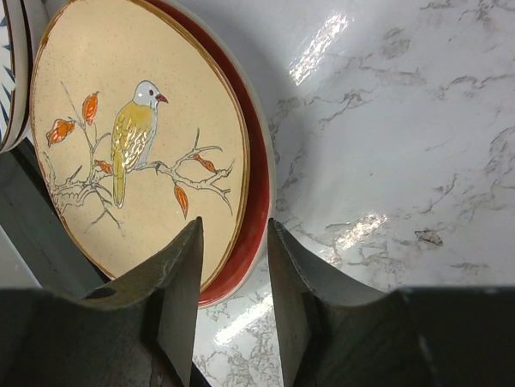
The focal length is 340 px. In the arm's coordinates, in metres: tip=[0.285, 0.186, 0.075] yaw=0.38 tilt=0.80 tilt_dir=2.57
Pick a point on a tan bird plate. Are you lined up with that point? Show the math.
Tan bird plate: at (139, 127)
Going straight down, the gripper lands at: (270, 206)
Error right in the picture ≈ -0.098 m
Error up in the picture ≈ 0.038 m
Picture right, in the arm's axes = (cos(yaw), sin(yaw)) = (cos(0.38), sin(0.38)) = (0.929, 0.371)
Picture up, in the arm's axes = (-sin(yaw), cos(yaw)) = (-0.371, 0.929)
Move = error right × picture right + error up × picture up = -0.098 × (0.929, 0.371) + 0.038 × (-0.371, 0.929) = (-0.105, -0.001) m
Goal = tip + move = (0.285, 0.186) + (-0.105, -0.001) = (0.180, 0.185) m
Distance to move = √((-0.105)² + (-0.001)²) = 0.105 m
Lined up (within 0.02 m)? 0.105 ≥ 0.02, so no
